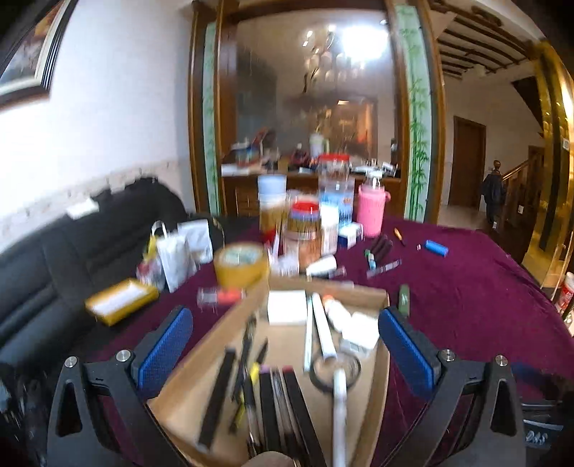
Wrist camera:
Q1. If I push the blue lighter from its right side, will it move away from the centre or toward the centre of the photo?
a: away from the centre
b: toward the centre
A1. b

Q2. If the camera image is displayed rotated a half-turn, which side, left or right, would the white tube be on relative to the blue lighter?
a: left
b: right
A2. b

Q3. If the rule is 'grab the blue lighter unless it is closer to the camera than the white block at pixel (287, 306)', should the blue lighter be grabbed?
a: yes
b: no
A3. a

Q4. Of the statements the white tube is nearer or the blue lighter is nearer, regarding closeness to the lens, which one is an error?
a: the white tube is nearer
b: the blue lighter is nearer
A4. b

